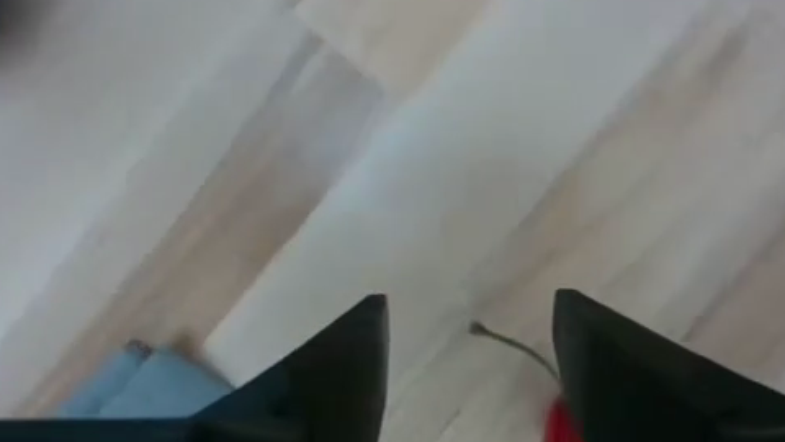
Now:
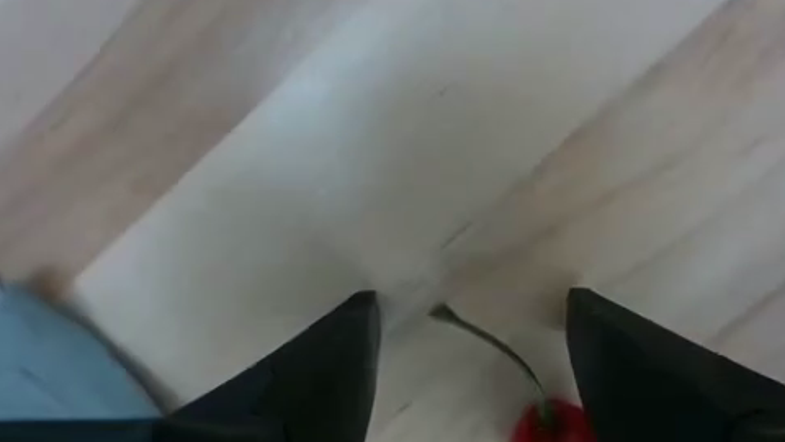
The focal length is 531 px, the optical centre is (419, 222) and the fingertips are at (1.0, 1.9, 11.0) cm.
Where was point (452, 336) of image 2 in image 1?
[488, 347]
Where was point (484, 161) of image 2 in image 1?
[492, 212]
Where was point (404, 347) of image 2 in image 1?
[452, 362]
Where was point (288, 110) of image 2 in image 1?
[348, 193]
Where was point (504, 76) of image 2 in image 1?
[497, 149]
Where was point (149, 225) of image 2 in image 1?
[258, 289]
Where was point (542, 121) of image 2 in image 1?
[529, 177]
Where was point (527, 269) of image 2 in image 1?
[537, 288]
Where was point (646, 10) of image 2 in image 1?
[591, 90]
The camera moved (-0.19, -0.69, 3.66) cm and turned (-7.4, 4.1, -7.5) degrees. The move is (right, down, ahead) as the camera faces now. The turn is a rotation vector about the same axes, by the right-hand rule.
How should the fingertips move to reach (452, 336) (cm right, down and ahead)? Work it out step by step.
Same point in image 1: (488, 347)
Lens distortion: small
With the camera's turn undone = (488, 347) rotated by (7.4, -4.1, 7.5) degrees = (437, 281)
Parallax in y = 281 - 336 = -55 px
Pixels from centre = 281 - 222 = 59 px
Depth = (focal length · move down - pixels from centre · move ahead) / parallax = (531 · (-0.69) - 59 · 3.66) / (-55) = (-366.39 - 215.94) / (-55) = -582.33 / (-55) = 10.6 cm
Right of the camera = (x - centre x) · depth / focal length = (452 - 419) · 10.6 / 531 = 0.7 cm
Down from the camera = (y - centre y) · depth / focal length = (336 - 222) · 10.6 / 531 = 2.3 cm
Offset = (right, down, depth) - fingertips = (0.7, 2.3, 10.6) - (1.0, 1.9, 11.0) = (-0.3, 0.4, -0.4) cm
Between the fingers? yes
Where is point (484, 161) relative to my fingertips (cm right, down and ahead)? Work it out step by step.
Same point in image 1: (492, 212)
Lens distortion: small
With the camera's turn undone = (492, 212) rotated by (7.4, -4.1, 7.5) degrees = (459, 151)
Parallax in x = 459 - 484 = -25 px
Pixels from centre = 459 - 419 = 40 px
Depth = (focal length · move right - pixels from centre · move ahead) / parallax = (531 · (-0.19) - 40 · 3.66) / (-25) = (-100.89 - 146.4) / (-25) = -247.29 / (-25) = 9.9 cm
Right of the camera = (x - centre x) · depth / focal length = (484 - 419) · 9.9 / 531 = 1.2 cm
Down from the camera = (y - centre y) · depth / focal length = (161 - 222) · 9.9 / 531 = -1.1 cm
Offset = (right, down, depth) - fingertips = (1.2, -1.1, 9.9) - (1.0, 1.9, 11.0) = (0.2, -3.0, -1.1) cm
Between the fingers? no
